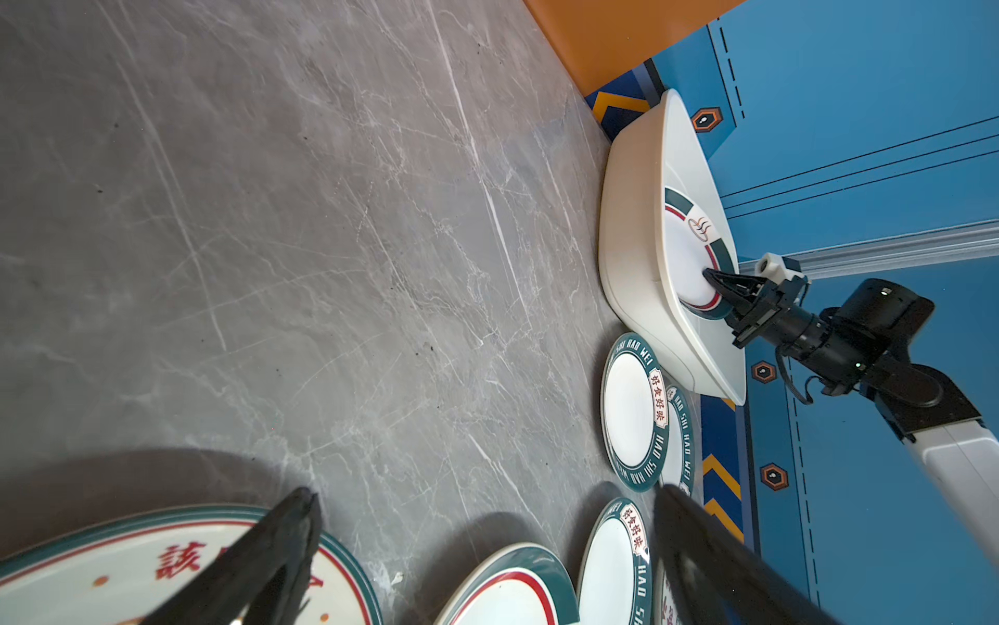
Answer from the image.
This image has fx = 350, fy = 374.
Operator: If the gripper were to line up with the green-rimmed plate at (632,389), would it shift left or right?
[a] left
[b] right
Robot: [b] right
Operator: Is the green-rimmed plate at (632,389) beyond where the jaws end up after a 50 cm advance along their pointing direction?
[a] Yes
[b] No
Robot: [b] No
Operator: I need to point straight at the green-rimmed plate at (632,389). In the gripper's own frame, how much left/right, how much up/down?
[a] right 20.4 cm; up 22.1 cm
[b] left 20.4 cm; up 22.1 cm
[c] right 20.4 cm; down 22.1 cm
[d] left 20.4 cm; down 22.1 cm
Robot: [c] right 20.4 cm; down 22.1 cm
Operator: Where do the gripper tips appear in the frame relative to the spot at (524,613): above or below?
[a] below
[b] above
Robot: [b] above
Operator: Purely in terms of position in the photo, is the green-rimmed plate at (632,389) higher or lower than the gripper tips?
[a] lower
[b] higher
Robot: [b] higher
